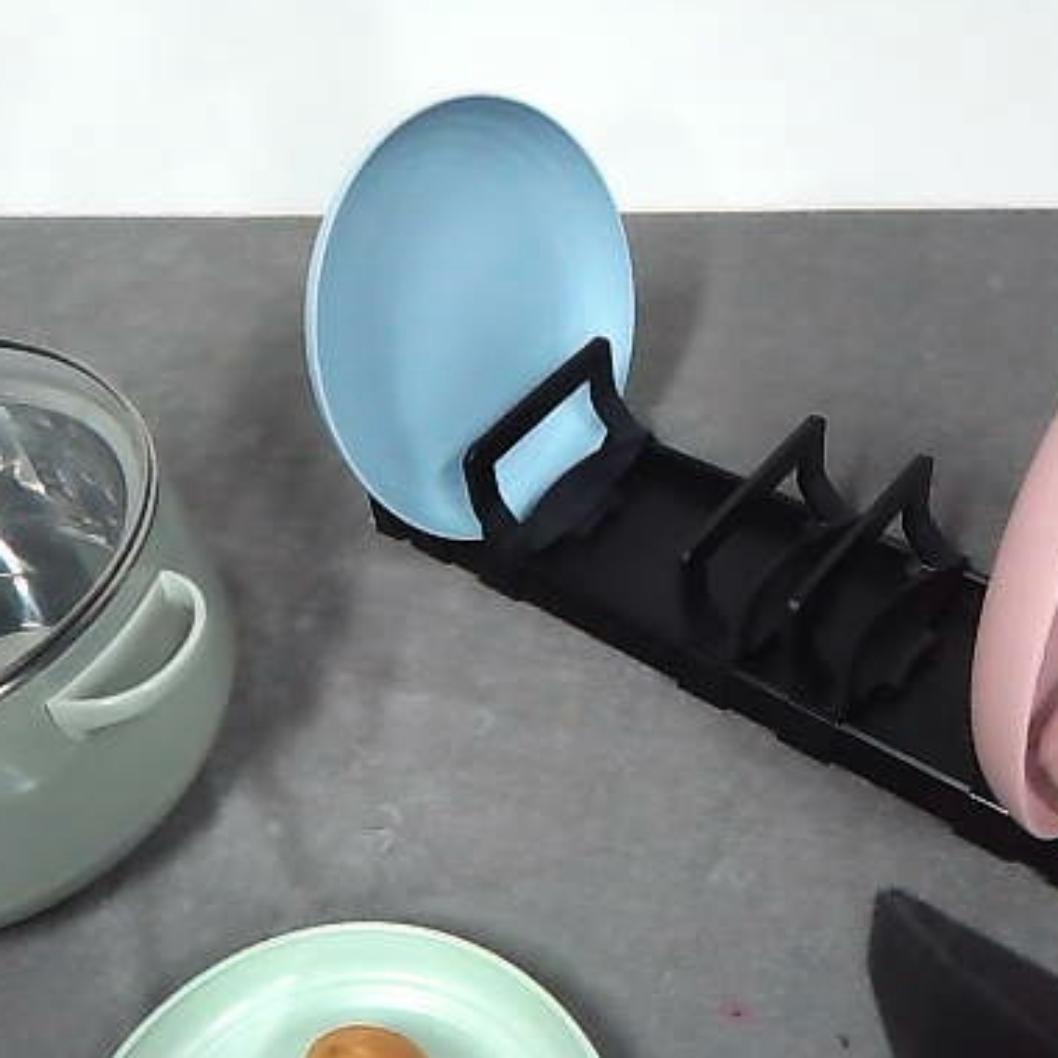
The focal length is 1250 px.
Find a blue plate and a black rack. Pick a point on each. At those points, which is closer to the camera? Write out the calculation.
Blue plate: at (474, 260), depth: about 60.3 cm
Black rack: at (794, 650), depth: about 50.5 cm
Depths: 50.5 < 60.3
Closer: black rack
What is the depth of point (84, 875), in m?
0.51
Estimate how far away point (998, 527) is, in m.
0.59
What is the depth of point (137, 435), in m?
0.52
